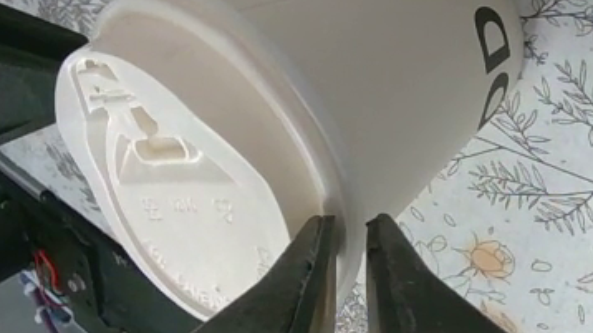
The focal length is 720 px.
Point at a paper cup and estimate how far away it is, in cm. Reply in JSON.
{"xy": [274, 100], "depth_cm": 14.3}
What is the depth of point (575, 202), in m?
0.243
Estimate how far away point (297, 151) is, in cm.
14.6
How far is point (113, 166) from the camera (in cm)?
18.1
